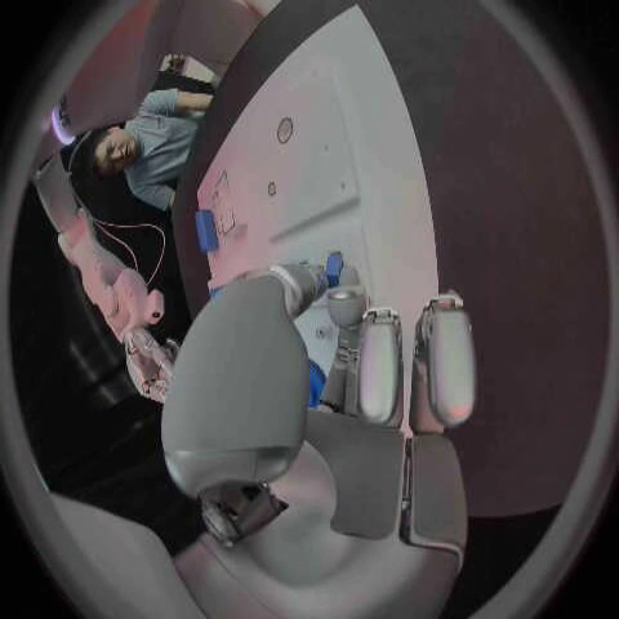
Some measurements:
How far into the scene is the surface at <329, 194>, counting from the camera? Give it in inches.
Approximately 5 in.
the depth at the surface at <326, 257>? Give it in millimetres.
The surface at <326, 257> sits about 150 mm away.
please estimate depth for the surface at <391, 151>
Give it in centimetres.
I'd estimate 10 cm.
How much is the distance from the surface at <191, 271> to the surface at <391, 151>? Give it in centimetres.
The distance is about 54 cm.
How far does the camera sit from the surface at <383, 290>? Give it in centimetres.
13 cm.
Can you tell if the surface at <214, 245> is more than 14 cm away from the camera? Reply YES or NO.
YES
